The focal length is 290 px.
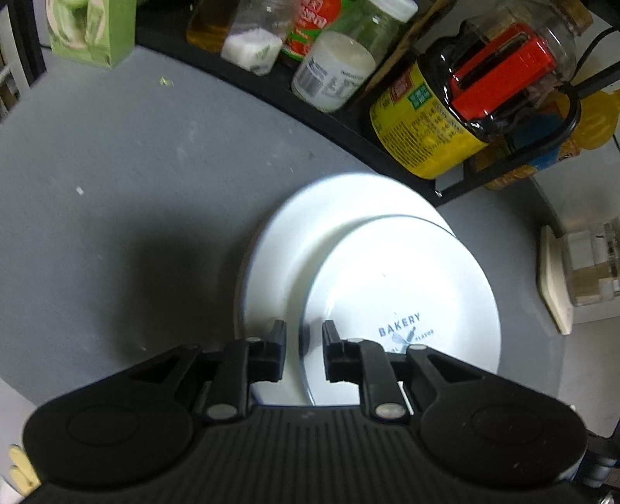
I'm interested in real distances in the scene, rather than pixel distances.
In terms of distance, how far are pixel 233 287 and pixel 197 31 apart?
233 millimetres

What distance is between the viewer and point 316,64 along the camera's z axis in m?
0.20

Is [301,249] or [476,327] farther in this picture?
[476,327]

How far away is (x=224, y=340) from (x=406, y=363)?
0.13 metres

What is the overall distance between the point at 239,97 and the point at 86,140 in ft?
0.45

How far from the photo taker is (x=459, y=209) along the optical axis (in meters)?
0.33

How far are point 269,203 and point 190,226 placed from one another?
0.06 m

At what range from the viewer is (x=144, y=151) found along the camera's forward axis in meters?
0.18

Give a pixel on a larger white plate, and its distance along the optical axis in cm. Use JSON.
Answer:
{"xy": [294, 252], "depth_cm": 16.6}

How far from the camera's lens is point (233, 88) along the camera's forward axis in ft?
0.72

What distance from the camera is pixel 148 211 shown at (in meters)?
0.17

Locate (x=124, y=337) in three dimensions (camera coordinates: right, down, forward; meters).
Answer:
(-0.119, 0.049, 0.150)

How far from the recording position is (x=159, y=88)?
0.618 feet

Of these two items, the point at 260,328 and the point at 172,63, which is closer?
the point at 260,328

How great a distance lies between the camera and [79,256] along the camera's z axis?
5.68 inches

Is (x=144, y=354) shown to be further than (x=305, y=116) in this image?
No

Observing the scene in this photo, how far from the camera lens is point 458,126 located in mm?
190

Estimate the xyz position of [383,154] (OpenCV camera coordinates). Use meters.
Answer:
(0.064, -0.096, 0.246)
